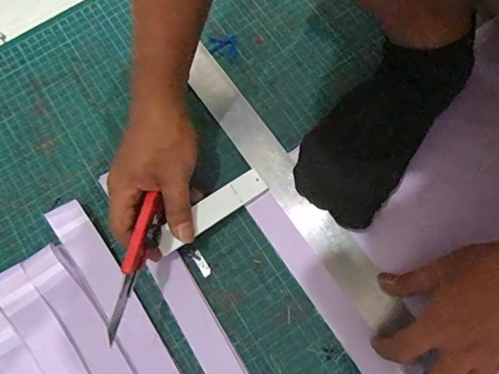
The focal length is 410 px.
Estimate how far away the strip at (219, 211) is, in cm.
39.0
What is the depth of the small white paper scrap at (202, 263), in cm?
40.2
